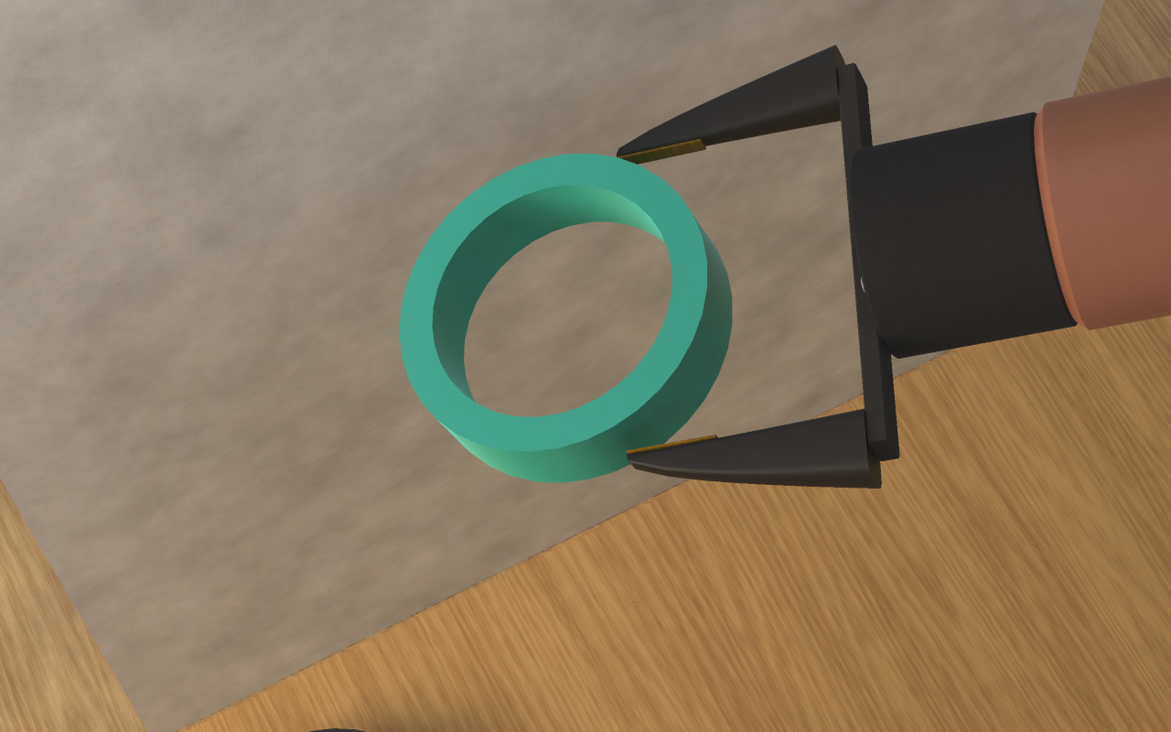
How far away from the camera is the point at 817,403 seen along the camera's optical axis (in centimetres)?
178.8

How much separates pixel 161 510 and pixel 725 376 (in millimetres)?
420

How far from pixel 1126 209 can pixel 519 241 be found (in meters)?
0.198

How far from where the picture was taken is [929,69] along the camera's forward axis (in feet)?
4.604

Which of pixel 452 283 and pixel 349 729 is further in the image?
pixel 349 729

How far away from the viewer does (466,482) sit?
1589 mm

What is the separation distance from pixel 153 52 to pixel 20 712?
81.2 cm

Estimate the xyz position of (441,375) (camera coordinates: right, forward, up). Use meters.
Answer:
(-0.043, 0.746, -0.003)

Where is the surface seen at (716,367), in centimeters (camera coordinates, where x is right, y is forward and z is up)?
(3.8, 73.8, 0.0)

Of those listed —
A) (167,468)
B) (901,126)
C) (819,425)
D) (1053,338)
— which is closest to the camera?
(819,425)

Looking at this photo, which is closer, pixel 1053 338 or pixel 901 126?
pixel 1053 338

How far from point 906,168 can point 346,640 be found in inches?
42.77

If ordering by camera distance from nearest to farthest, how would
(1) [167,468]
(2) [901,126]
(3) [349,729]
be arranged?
(3) [349,729] → (1) [167,468] → (2) [901,126]

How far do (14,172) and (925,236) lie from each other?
1.614 ft

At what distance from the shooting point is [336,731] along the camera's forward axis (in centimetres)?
100.9

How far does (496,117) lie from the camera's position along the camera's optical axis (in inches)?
47.65

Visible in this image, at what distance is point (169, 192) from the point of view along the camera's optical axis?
44.22 inches

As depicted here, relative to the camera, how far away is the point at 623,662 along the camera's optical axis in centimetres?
104.5

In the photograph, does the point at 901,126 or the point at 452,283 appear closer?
the point at 452,283

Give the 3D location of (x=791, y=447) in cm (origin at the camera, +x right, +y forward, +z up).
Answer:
(5.7, 70.2, -2.3)

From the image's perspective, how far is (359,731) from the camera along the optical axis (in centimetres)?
100.9

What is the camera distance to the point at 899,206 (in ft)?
2.272

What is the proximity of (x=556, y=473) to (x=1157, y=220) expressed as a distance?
18.8 cm
